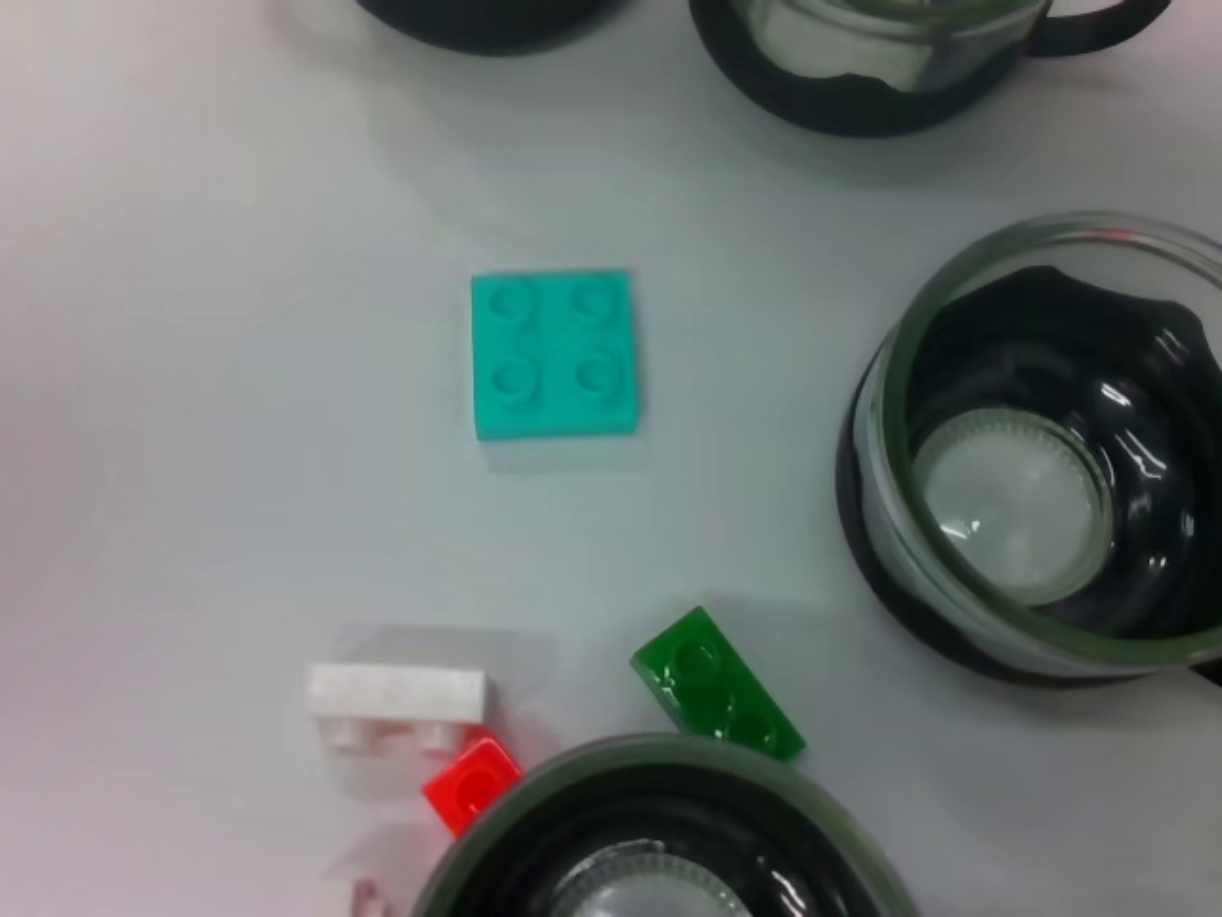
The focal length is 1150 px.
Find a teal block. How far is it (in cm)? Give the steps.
Pixel: (556, 352)
Endpoints: (472, 358), (636, 352)
Size in the image = √((636 - 472)² + (358 - 352)²) = 164 px
Actual size ≈ 3.2 cm
Depth = focal length · actual size / size in the image = 1150 · 3.2 / 164 = 22.4 cm
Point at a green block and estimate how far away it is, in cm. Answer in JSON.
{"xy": [716, 684], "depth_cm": 21.0}
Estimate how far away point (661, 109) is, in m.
0.25
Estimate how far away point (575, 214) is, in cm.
24.5
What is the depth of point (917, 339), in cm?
19.1
